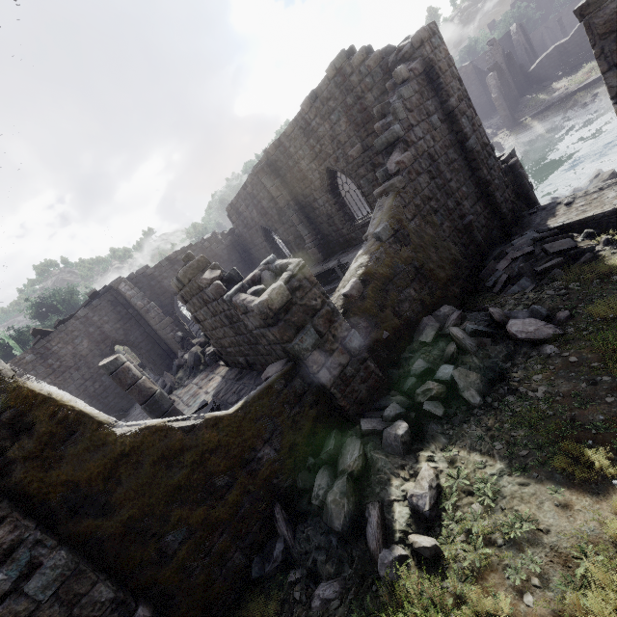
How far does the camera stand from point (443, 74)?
32.8 ft

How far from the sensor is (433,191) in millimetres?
9680

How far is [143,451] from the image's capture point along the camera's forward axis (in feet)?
15.7

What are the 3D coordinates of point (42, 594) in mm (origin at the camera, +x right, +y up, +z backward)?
(-3284, -3534, -3814)

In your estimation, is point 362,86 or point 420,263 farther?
point 362,86

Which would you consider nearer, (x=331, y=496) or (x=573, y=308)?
(x=331, y=496)

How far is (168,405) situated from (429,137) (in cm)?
1094

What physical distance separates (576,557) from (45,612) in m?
6.27

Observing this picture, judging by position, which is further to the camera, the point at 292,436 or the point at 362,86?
the point at 362,86

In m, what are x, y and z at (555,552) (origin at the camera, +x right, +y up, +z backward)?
(2.81, -2.78, -3.51)

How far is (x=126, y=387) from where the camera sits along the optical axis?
7.23 metres

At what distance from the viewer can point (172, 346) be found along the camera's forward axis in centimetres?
2103

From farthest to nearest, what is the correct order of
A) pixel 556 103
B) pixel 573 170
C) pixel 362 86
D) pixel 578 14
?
pixel 556 103 > pixel 573 170 > pixel 362 86 > pixel 578 14

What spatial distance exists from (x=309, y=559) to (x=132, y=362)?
1143 cm

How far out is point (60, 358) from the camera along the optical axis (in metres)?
19.8

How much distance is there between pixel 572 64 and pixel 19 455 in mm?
51483

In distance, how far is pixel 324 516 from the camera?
512 centimetres

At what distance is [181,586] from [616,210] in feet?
43.4

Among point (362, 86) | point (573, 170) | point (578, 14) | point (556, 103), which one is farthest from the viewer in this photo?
point (556, 103)

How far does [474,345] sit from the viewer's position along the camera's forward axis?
22.5 ft

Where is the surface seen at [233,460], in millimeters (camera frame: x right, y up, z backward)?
(-1323, -2688, -5461)

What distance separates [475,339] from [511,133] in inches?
1434

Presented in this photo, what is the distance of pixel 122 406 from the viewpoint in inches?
831
